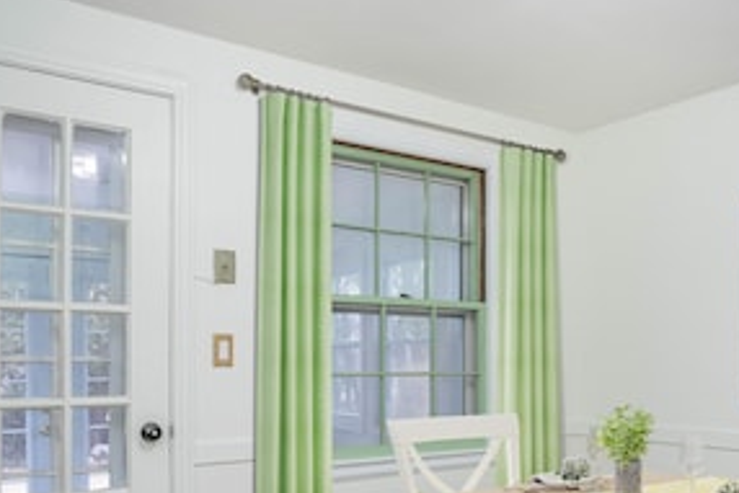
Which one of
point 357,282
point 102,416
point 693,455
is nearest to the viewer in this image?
point 693,455

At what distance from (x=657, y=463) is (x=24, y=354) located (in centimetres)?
261

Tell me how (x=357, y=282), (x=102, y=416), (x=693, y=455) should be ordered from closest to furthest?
(x=693, y=455) → (x=102, y=416) → (x=357, y=282)

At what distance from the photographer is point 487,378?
3877 mm

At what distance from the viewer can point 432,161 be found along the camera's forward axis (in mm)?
3891

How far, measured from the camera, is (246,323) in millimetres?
3208

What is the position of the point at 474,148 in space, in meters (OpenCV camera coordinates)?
(0.51, -0.45, 3.92)

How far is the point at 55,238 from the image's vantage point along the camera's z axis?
2948mm

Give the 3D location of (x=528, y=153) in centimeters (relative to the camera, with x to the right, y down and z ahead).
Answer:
(78, -44, 401)

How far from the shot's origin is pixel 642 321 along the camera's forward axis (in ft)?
12.3

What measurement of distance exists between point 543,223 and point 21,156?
2237 millimetres

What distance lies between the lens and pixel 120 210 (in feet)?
10.1

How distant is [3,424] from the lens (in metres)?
2.79

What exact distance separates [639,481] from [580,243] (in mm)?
1986

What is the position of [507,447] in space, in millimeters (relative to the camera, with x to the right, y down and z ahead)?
(532, 775, 3054)

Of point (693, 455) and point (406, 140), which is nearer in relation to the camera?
point (693, 455)

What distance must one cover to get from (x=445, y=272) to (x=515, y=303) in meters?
0.37

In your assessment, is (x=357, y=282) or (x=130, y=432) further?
(x=357, y=282)

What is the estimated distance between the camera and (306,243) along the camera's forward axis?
3.30 meters

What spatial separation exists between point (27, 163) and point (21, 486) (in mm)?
1050

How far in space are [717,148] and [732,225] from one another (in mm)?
355

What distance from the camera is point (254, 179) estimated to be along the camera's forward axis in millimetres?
3305

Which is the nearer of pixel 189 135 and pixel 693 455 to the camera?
pixel 693 455
